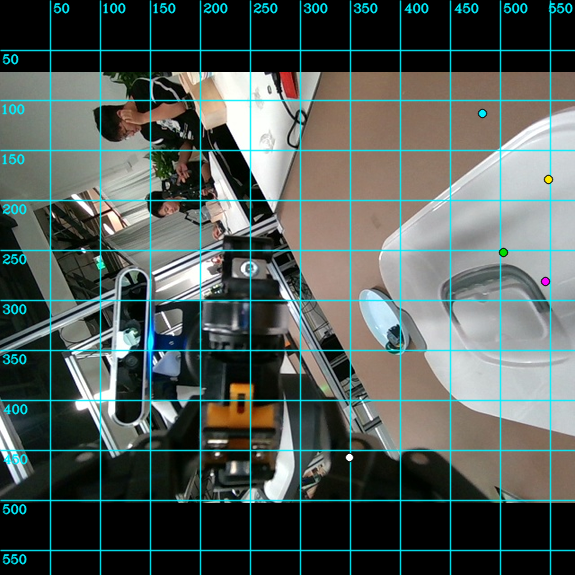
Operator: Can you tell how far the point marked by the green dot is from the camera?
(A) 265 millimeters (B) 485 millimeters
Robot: (A)
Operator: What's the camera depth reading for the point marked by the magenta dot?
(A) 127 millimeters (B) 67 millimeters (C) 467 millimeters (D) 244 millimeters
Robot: (D)
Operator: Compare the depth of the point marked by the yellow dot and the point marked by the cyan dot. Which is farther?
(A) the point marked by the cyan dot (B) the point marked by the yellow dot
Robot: (A)
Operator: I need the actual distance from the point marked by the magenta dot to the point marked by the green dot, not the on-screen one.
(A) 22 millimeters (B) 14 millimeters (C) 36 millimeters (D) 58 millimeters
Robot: (C)
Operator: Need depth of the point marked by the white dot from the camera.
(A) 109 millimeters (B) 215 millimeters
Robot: (A)
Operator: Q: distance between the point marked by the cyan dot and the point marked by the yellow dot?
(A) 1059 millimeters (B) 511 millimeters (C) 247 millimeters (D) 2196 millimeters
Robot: (C)
